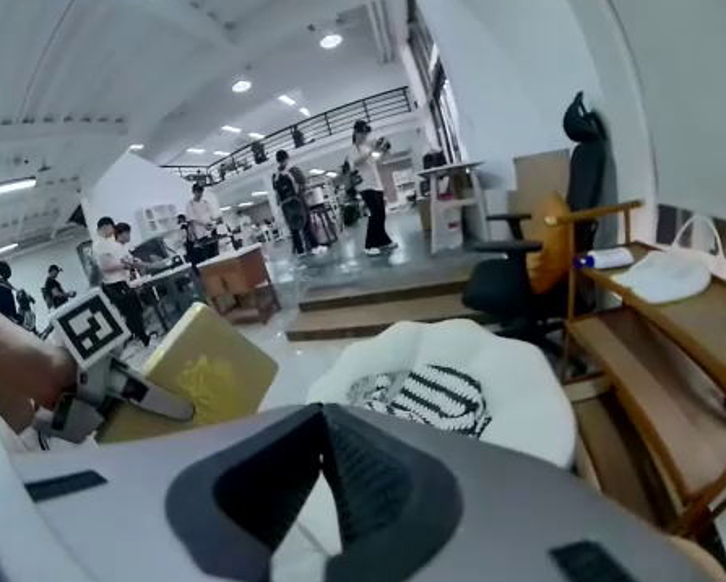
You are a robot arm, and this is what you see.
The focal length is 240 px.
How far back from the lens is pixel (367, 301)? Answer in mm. 2000 millimetres.
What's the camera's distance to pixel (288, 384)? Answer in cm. 141.2 centimetres.
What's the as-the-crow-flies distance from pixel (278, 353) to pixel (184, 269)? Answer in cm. 192.1 centimetres.
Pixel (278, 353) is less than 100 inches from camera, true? Yes.
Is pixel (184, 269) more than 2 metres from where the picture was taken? Yes.
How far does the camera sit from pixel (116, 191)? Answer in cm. 308.0 centimetres.
